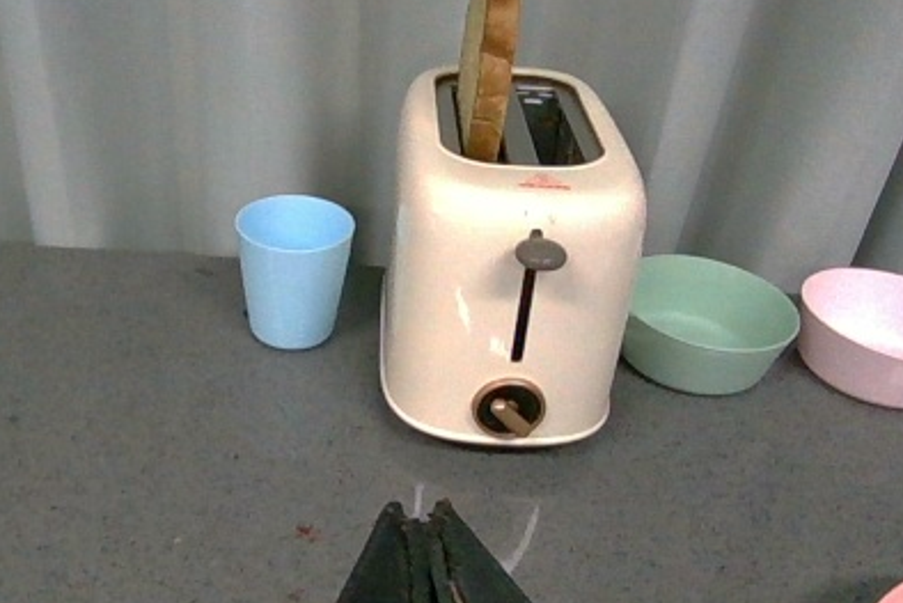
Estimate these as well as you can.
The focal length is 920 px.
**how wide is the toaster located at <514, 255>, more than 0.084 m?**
Yep

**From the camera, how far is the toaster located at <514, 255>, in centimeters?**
Looks like 45.3 cm.

